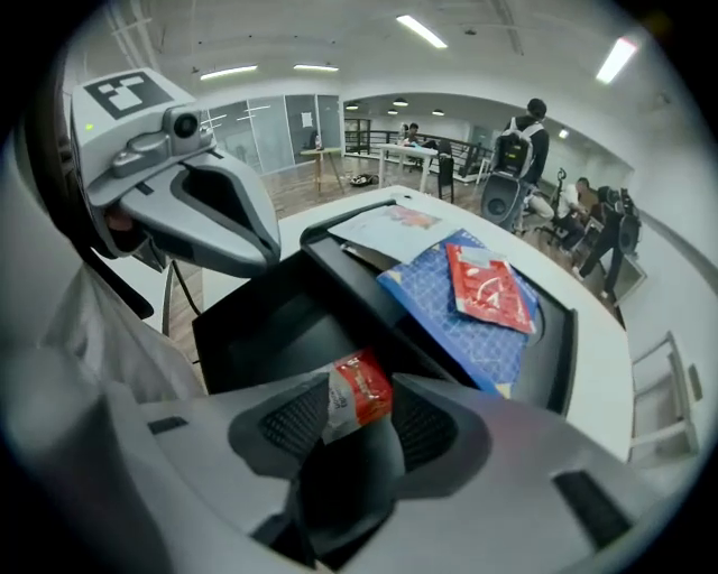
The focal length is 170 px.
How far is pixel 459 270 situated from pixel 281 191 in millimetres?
3624

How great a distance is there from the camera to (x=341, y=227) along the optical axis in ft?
0.52

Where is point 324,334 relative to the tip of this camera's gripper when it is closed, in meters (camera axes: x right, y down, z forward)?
(-0.029, -0.009, 0.057)

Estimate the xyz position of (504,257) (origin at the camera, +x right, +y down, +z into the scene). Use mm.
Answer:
(115, -27, 111)

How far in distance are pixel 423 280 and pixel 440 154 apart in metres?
2.45

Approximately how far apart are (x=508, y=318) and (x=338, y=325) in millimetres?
143

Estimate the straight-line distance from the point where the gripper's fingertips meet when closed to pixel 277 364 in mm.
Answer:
83

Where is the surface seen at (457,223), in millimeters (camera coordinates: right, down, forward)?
(215, -150, 336)

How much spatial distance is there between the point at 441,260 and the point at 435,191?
130.63 inches

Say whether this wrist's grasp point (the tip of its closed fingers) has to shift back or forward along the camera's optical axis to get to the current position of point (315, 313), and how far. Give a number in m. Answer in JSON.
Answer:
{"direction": "forward", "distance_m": 0.070}

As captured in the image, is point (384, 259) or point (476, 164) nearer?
point (384, 259)

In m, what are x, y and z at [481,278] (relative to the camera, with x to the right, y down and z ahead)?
(0.081, -0.008, 0.100)

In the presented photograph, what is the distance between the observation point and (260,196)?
10.0 cm

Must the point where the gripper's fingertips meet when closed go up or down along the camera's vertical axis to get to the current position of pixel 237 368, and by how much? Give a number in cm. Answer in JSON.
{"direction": "down", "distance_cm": 2.5}

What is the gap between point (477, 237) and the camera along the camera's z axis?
30.2cm

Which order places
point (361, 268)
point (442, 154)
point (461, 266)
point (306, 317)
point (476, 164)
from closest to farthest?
point (461, 266), point (361, 268), point (306, 317), point (442, 154), point (476, 164)

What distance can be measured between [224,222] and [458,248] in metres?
0.16

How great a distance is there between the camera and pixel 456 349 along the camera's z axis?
0.253 ft

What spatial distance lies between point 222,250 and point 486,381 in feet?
0.49

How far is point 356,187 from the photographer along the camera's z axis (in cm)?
264.3

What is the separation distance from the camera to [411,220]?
0.14 m

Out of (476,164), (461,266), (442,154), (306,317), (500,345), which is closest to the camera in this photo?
(500,345)

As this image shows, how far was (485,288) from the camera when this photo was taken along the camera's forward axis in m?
0.10

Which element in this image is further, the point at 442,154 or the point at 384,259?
the point at 442,154

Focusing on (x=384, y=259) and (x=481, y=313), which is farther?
(x=384, y=259)

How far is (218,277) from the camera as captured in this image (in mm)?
226

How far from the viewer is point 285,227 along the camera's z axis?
1.064ft
